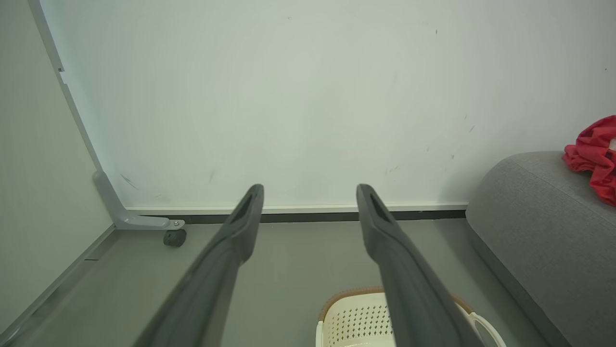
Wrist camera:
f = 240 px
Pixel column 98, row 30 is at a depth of 511 millimetres.
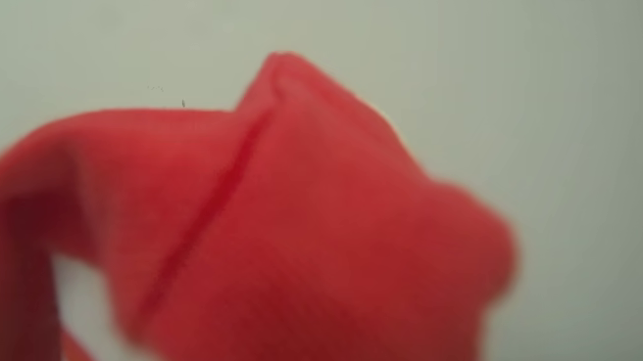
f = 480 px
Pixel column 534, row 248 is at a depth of 639 millimetres.
